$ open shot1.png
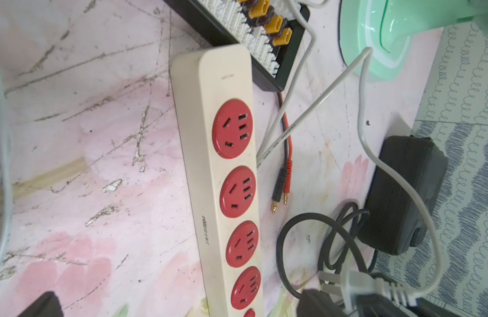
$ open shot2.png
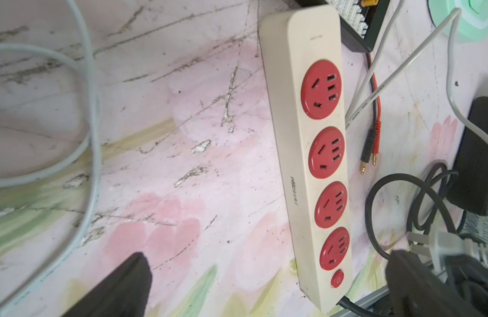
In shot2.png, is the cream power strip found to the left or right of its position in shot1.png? Right.
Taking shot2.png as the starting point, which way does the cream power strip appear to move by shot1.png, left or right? Left.
